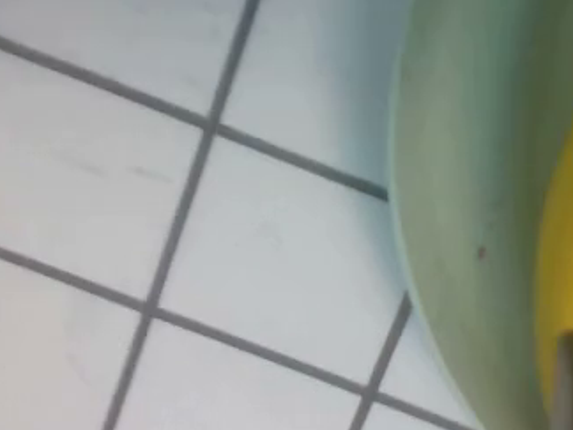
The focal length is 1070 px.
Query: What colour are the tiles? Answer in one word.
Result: White
Query: what depth is the spot at pixel x=536, y=202 at
Use a full sentence.
Result: In camera coordinates, the spot at pixel x=536, y=202 has a depth of 0.209 m.
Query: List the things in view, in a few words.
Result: Tiled surface, rounded dish, part of a smooth curved object
Query: Please report the distance between the lens and the green plate seen at x=487, y=124. Use a full sentence.
Result: From the lens, the green plate seen at x=487, y=124 is about 0.207 m away.
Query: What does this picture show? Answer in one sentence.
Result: A pale green, rounded dish sits on a white tiled surface with grey lines, with part of a yellow object visible inside it at the right edge.
Query: Report the depth value at the spot at pixel x=349, y=195. Use a full sentence.
Result: From the viewpoint of this photo, the spot at pixel x=349, y=195 is 0.221 m away.
